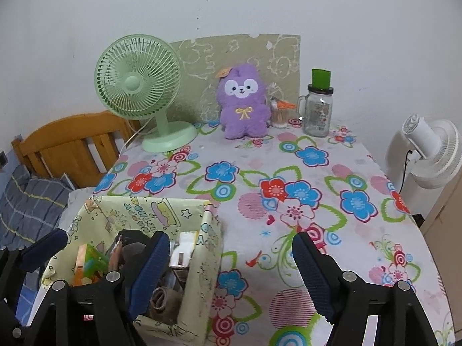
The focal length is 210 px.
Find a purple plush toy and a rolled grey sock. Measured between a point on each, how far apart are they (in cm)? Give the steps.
Purple plush toy: pixel (243, 101), depth: about 51.6 cm
Rolled grey sock: pixel (161, 299), depth: about 14.5 cm
Gap in the image plane: about 32.6 cm
Depth gap = 51.6 - 14.5 = 37.1 cm
Distance = sqrt(gap in the image plane^2 + depth gap^2) = sqrt(32.6^2 + 37.1^2) = 49.4 cm
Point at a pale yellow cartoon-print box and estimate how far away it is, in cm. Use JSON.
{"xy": [210, 246], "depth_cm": 21.6}
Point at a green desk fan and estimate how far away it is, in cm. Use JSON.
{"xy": [138, 85], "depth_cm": 38.3}
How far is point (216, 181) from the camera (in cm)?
42.0
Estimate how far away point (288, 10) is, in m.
0.426
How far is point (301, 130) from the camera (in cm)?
57.9
